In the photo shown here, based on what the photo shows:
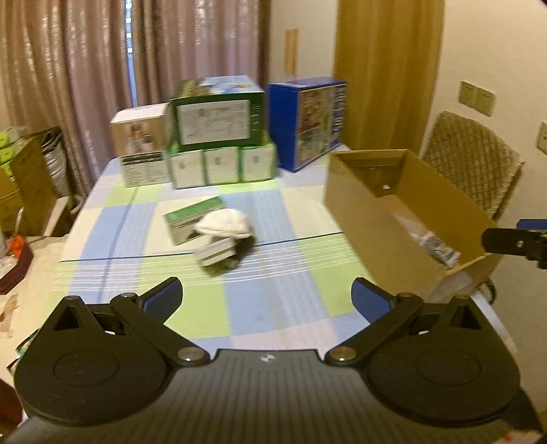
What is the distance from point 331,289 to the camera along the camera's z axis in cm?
40.1

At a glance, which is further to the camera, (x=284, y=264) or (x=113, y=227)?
(x=113, y=227)

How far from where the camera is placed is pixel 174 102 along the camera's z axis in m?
0.47

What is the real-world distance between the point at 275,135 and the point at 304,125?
7.8 centimetres

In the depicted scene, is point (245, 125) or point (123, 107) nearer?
point (245, 125)

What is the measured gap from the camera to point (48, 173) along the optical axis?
0.99 metres

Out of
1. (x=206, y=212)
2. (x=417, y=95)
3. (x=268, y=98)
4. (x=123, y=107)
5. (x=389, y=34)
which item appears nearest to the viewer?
(x=206, y=212)

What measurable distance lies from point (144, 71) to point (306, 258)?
1385mm

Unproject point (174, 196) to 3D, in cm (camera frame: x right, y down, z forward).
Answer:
(-23.3, -6.1, 58.0)

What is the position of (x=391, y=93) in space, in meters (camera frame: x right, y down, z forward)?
(0.444, -0.479, 0.814)

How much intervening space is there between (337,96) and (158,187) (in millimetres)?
564

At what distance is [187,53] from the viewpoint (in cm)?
118.5

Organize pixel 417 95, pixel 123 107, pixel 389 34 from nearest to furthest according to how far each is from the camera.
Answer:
pixel 389 34
pixel 417 95
pixel 123 107

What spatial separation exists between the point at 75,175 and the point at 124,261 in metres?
1.40

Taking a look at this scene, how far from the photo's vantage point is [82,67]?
98.5cm

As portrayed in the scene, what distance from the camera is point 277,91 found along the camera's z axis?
1.870ft

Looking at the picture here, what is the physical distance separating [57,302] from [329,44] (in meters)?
1.00

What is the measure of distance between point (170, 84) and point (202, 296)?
1.35 m

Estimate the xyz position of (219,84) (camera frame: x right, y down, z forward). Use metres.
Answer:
(-0.132, -0.339, 0.570)

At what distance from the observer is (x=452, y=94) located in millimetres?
763

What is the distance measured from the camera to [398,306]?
8.5 cm

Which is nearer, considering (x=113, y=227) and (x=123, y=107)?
(x=113, y=227)

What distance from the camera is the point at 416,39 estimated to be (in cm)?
68.5
